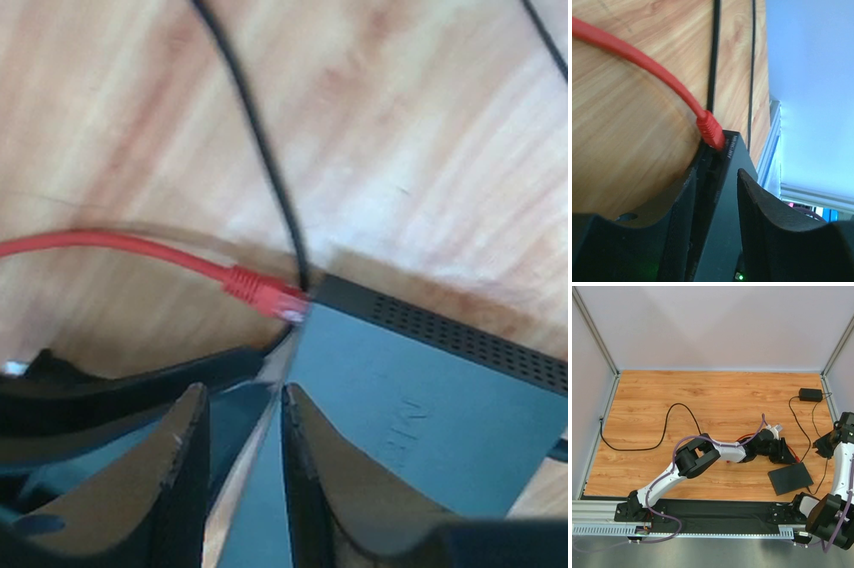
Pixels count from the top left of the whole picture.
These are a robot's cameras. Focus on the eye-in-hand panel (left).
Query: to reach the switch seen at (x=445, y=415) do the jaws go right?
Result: Yes
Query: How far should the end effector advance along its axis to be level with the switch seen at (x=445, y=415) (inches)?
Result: 1.8 in
